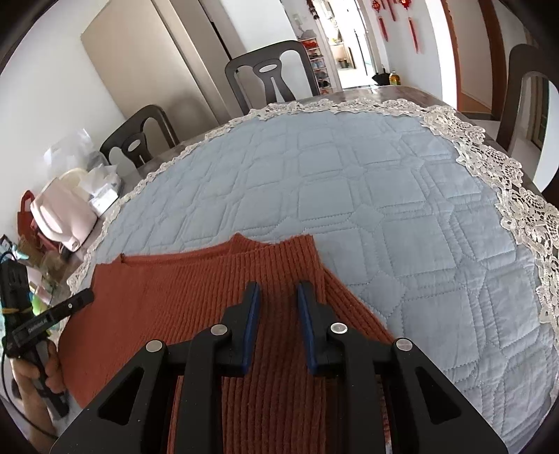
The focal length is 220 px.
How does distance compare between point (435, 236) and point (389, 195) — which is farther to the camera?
point (389, 195)

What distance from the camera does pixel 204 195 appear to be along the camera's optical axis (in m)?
0.240

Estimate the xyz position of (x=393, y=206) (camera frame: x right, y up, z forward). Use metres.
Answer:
(0.084, 0.021, 0.139)

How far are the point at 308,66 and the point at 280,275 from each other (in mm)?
952

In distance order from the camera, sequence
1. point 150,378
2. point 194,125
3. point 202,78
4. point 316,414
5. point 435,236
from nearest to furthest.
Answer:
1. point 150,378
2. point 316,414
3. point 435,236
4. point 202,78
5. point 194,125

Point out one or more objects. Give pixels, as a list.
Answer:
- tall beige cabinet [140, 66]
- red bag [24, 213]

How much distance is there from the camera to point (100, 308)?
0.170 meters

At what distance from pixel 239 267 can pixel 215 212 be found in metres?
0.088

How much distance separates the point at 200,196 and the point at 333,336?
0.723ft

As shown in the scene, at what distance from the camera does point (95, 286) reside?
197 millimetres

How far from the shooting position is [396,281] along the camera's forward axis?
0.348 feet

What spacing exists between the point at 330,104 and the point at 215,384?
38.6 centimetres

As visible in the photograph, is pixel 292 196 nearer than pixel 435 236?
No

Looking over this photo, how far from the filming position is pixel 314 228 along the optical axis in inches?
5.93

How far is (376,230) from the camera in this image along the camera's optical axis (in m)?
0.131

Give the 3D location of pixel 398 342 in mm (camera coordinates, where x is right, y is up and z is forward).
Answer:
(44, -39, 63)

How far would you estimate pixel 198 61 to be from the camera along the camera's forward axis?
65.8 centimetres

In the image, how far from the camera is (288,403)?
0.076 metres
